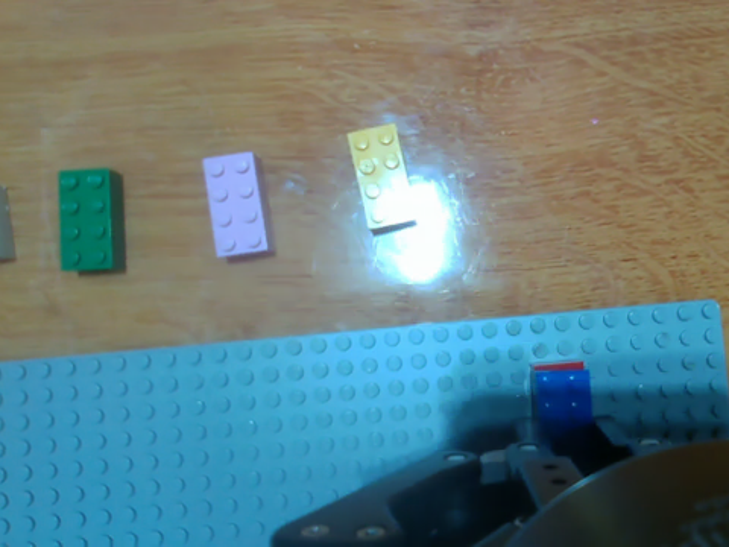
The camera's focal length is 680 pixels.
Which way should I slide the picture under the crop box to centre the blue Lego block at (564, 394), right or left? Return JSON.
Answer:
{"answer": "left"}
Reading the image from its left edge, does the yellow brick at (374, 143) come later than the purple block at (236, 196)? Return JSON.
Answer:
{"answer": "yes"}
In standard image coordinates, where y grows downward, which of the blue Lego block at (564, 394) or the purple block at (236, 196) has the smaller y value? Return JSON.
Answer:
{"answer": "the purple block"}
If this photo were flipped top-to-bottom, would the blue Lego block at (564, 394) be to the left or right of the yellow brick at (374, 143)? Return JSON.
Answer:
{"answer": "right"}
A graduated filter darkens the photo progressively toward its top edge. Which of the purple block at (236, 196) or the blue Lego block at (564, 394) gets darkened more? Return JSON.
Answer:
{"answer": "the purple block"}
